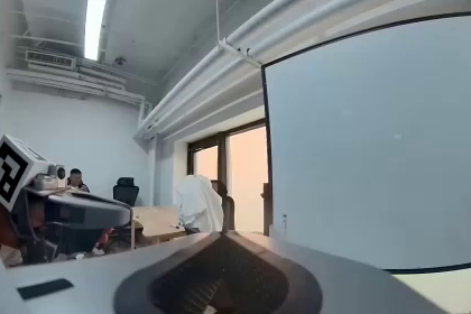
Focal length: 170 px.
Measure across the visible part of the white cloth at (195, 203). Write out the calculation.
True span ~ 33.1 cm
Opposite edges: (178, 203), (221, 203)
Apparent span = 221 - 178 = 43 px
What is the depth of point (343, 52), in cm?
53.2
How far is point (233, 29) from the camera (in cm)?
159.9
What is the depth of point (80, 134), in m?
2.508
